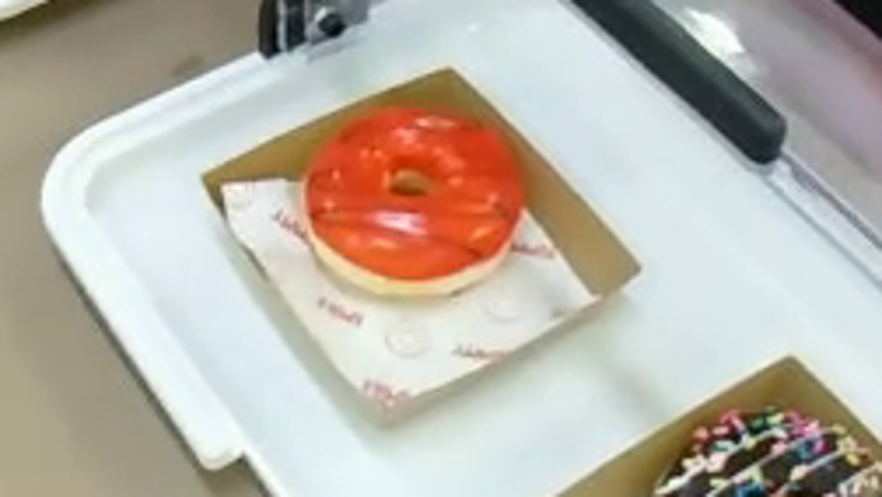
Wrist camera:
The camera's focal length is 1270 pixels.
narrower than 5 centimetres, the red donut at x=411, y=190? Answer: nope
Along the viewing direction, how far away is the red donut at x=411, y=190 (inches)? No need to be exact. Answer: 21
